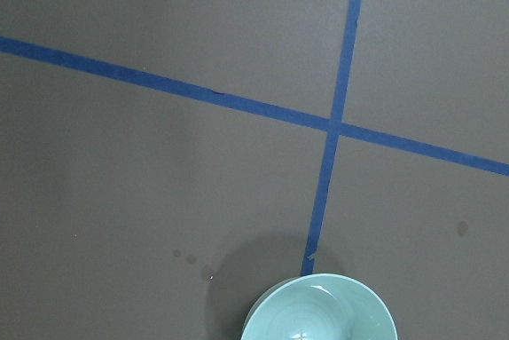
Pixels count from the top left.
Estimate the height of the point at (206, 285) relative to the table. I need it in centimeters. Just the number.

0.0

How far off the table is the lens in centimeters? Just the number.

30.8

